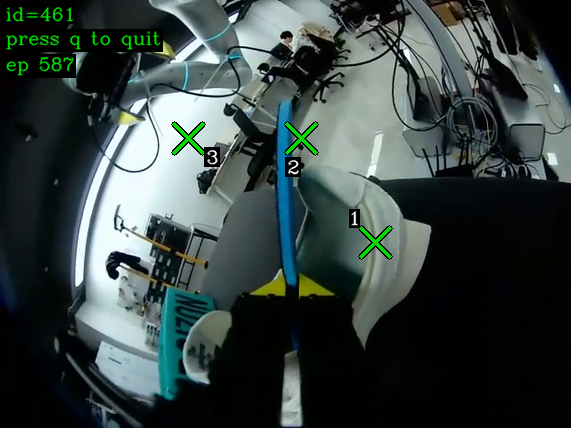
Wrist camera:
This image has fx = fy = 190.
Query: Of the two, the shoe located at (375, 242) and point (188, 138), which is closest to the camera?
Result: shoe located at (375, 242)
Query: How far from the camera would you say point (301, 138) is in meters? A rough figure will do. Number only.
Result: 2.6
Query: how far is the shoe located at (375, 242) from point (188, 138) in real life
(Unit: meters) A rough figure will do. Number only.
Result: 3.3
